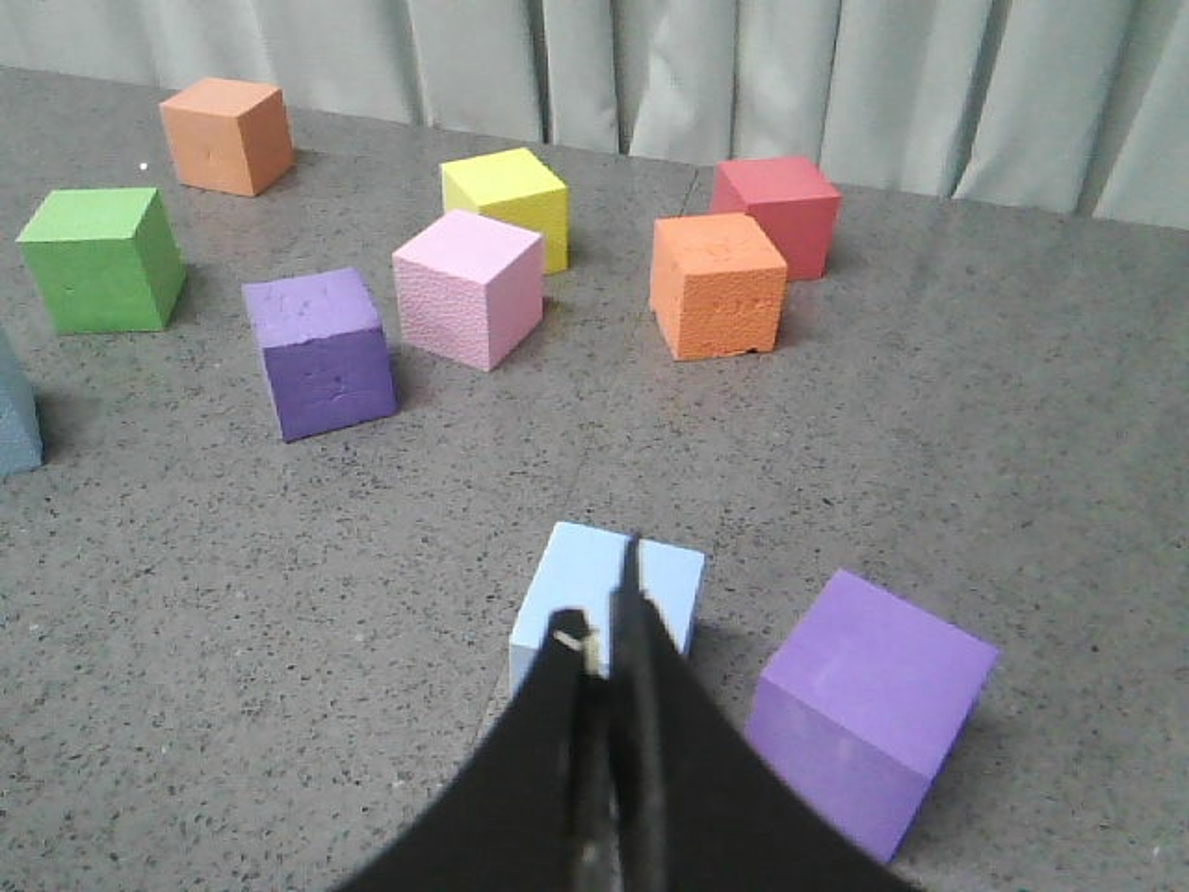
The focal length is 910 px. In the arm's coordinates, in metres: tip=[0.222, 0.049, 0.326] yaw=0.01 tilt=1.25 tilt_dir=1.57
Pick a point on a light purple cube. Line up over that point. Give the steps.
Light purple cube: at (868, 692)
Spot straight below the gripper: below the image
Gap right in the image ≈ 0.087 m
Gap up in the image ≈ 0.108 m
Image right, in the arm's axes = (cos(yaw), sin(yaw)) = (cos(0.01), sin(0.01)) = (1.000, 0.010)
Image up, in the arm's axes = (-sin(yaw), cos(yaw)) = (-0.010, 1.000)
Move = gap right × image right + gap up × image up = 0.087 × (1.000, 0.010) + 0.108 × (-0.010, 1.000) = (0.086, 0.109) m
Goal = tip + move = (0.222, 0.049) + (0.086, 0.109) = (0.308, 0.158) m
Length of the move = √(0.086² + 0.109²) = 0.139 m
Lined up before moving (within 0.02 m)? 0.139 ≥ 0.02, so no
